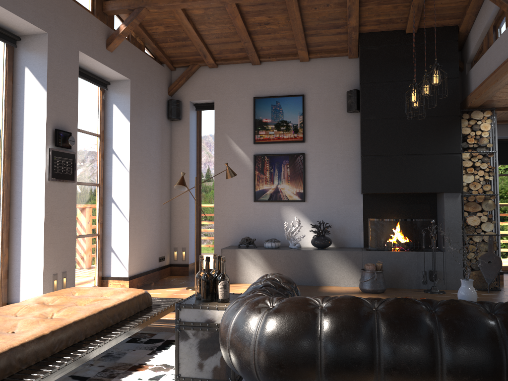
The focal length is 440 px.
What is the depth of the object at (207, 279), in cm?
285.4
